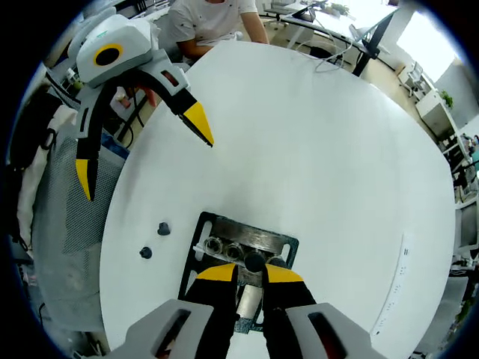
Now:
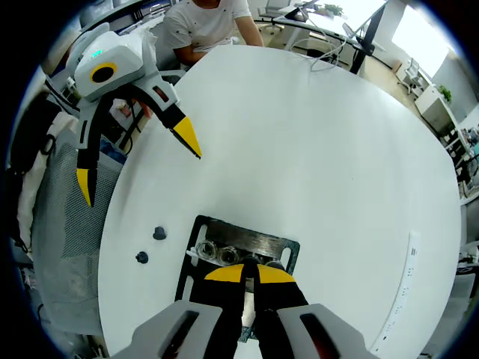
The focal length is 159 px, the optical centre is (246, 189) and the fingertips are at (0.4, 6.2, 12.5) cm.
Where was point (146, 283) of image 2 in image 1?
[149, 278]
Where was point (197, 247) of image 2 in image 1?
[202, 242]
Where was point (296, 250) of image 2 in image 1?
[294, 247]
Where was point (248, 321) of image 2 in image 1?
[249, 313]
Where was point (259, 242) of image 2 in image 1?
[262, 239]
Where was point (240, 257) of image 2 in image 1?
[245, 253]
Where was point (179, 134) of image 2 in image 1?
[190, 120]
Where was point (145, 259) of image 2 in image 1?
[149, 254]
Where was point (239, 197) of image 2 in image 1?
[242, 194]
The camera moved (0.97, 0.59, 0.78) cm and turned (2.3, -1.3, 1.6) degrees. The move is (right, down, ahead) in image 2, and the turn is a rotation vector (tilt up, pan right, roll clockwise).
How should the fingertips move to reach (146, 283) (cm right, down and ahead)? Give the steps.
Match in image 1: (149, 278)
Lens distortion: too large to triangulate
Depth ~ 17.5 cm
Right of the camera ~ -15.3 cm
Down from the camera ~ 14.2 cm
From the fingertips = (right, down, depth) - fingertips = (-15.3, 14.2, 17.5) - (0.4, 6.2, 12.5) = (-15.7, 8.0, 5.0) cm
Is that point where the fingertips would close? no
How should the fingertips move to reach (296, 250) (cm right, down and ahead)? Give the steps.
Match in image 1: (294, 247)
Lens distortion: small
Corrected for the turn = (294, 247) rotated by (-2.3, 1.3, -1.6) degrees = (300, 253)
Parallax in x = 300 - 296 = 4 px, too small to triangulate
Depth ~ 18.2 cm
Right of the camera ~ 6.1 cm
Down from the camera ~ 7.6 cm
From the fingertips = (right, down, depth) - fingertips = (6.1, 7.6, 18.2) - (0.4, 6.2, 12.5) = (5.7, 1.4, 5.7) cm
Is that point where the fingertips would close? no
